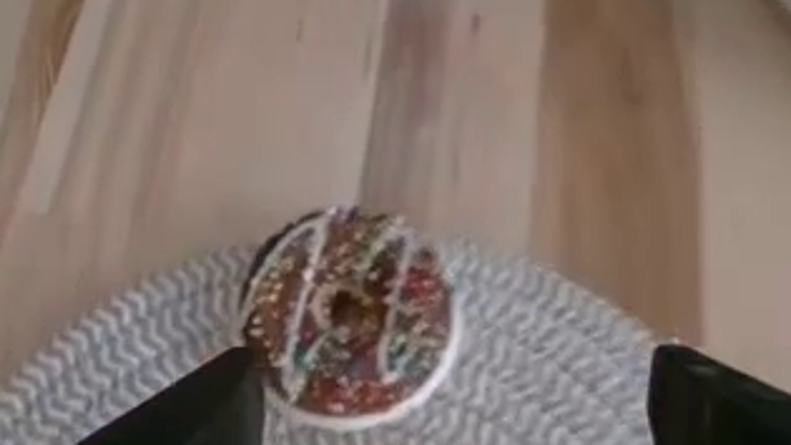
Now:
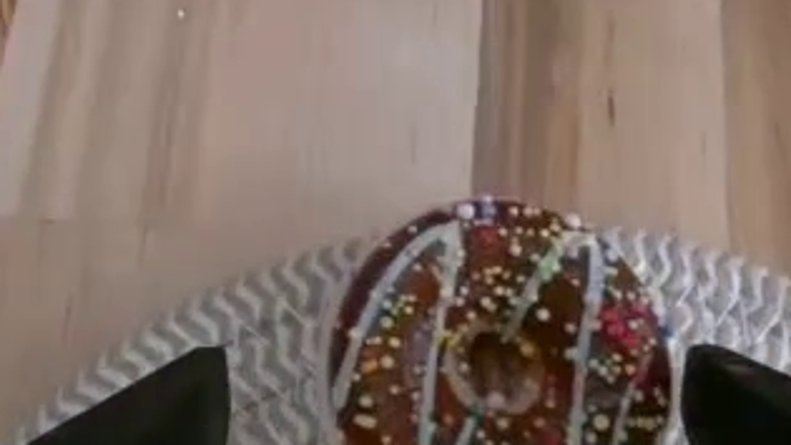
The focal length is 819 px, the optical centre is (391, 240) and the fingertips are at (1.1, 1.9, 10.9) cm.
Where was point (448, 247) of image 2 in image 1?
[316, 232]
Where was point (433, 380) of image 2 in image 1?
[301, 312]
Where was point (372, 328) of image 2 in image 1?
[265, 277]
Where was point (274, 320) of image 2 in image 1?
[213, 285]
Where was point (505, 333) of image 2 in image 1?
[355, 292]
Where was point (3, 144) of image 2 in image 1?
[43, 166]
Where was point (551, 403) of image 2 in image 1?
[373, 329]
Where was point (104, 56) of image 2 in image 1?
[115, 111]
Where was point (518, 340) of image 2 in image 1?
[362, 296]
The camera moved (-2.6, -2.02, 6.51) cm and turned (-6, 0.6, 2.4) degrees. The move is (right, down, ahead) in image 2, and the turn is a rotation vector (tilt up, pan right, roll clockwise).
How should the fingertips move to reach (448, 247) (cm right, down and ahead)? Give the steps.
Same point in image 1: (316, 232)
Lens distortion: small
With the camera's turn undone = (316, 232) rotated by (6, -0.6, -2.4) degrees = (305, 149)
Shift in x = 305 - 448 = -143 px
Pixels from centre = 305 - 391 = -86 px
Depth = (focal length * move right - pixels from centre * move ahead) / shift = (819 * (-2.6) - (-86) * 6.51) / (-143) = (-2129.4 - (-559.86)) / (-143) = -1569.54 / (-143) = 11.0 cm
Right of the camera = (x - centre x) * depth / focal length = (448 - 391) * 11.0 / 819 = 0.8 cm
Down from the camera = (y - centre y) * depth / focal length = (247 - 240) * 11.0 / 819 = 0.1 cm
From the fingertips = (right, down, depth) - fingertips = (0.8, 0.1, 11.0) - (1.1, 1.9, 10.9) = (-0.3, -1.8, 0.1) cm
Between the fingers? maybe
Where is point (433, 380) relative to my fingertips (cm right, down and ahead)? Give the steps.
Same point in image 1: (301, 312)
Lens distortion: small
With the camera's turn undone = (301, 312) rotated by (6, -0.6, -2.4) degrees = (294, 230)
Shift in y = 230 - 380 = -150 px
Pixels from centre = 230 - 240 = -10 px
Depth = (focal length * move down - pixels from centre * move ahead) / shift = (819 * (-2.02) - (-10) * 6.51) / (-150) = (-1654.38 - (-65.1)) / (-150) = -1589.28 / (-150) = 10.6 cm
Right of the camera = (x - centre x) * depth / focal length = (433 - 391) * 10.6 / 819 = 0.5 cm
Down from the camera = (y - centre y) * depth / focal length = (380 - 240) * 10.6 / 819 = 1.8 cm
From the fingertips = (right, down, depth) - fingertips = (0.5, 1.8, 10.6) - (1.1, 1.9, 10.9) = (-0.6, -0.1, -0.3) cm
Between the fingers? yes
